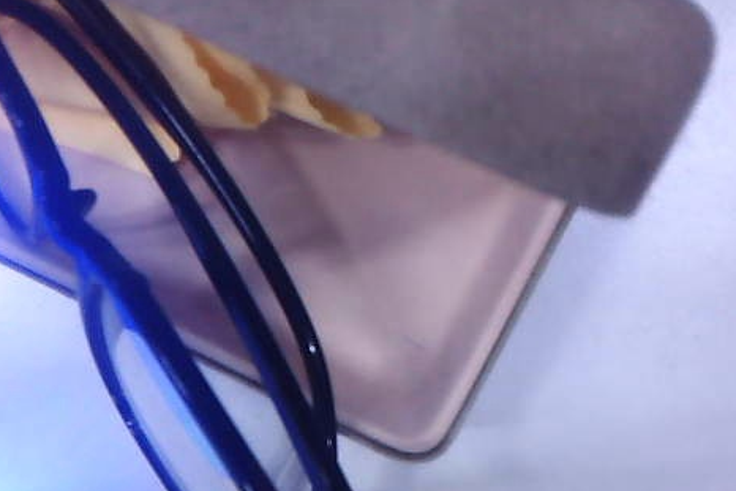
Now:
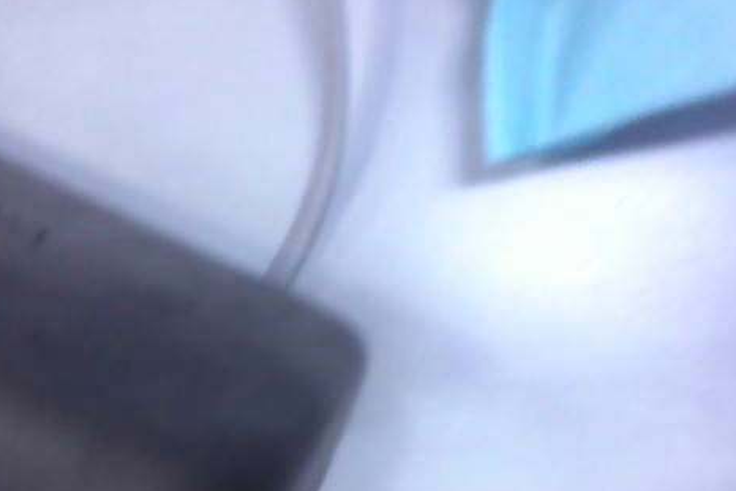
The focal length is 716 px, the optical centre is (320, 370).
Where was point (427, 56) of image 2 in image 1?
out of view
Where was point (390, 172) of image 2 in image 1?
out of view
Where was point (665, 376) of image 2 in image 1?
out of view
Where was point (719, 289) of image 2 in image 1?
out of view
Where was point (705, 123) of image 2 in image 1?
out of view
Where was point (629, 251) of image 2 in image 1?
out of view
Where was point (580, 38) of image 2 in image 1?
out of view
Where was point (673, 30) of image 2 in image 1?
out of view
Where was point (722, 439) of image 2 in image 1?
out of view
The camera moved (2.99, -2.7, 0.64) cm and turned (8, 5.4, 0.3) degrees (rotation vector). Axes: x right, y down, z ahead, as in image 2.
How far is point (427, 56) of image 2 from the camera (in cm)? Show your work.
Same point in image 1: out of view, so can't triangulate
Estimated depth ≈ 12.7 cm
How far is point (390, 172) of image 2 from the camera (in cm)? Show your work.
Same point in image 1: out of view, so can't triangulate
Estimated depth ≈ 13.0 cm
